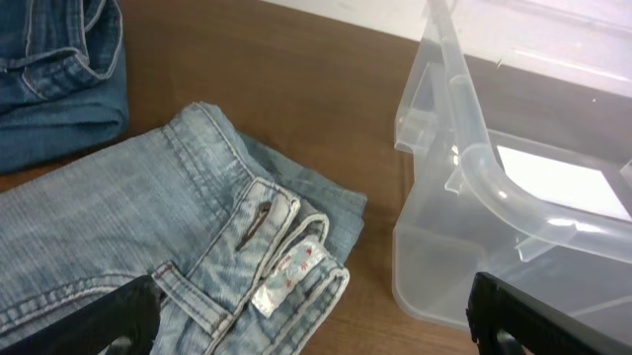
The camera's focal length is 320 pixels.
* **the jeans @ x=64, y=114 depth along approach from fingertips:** 161 mm
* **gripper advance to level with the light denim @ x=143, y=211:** 92 mm
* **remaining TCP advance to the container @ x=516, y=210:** 24 mm
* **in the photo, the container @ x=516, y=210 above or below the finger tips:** Above
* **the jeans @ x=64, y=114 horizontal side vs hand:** Left
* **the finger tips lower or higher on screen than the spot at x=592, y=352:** Higher
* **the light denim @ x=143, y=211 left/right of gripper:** Left
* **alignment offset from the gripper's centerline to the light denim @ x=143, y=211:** Left: 103 mm and down: 30 mm
